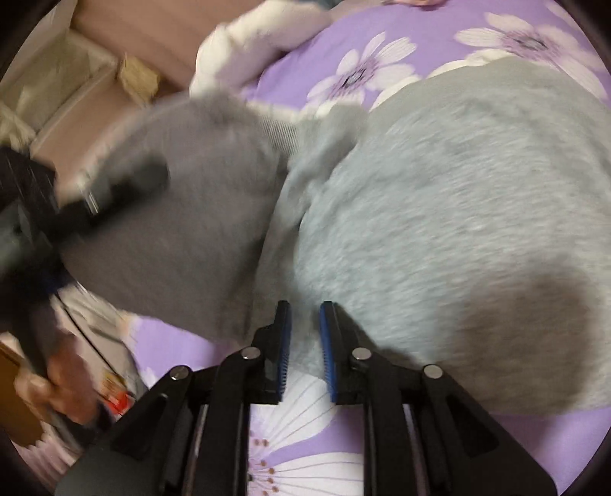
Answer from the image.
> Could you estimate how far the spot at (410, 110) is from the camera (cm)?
13.9 centimetres
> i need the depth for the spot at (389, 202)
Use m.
0.124 metres
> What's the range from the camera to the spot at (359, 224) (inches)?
5.1 inches
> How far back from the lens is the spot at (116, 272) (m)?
0.088 metres
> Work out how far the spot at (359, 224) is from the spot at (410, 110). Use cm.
10.1 centimetres
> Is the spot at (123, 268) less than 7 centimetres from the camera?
no
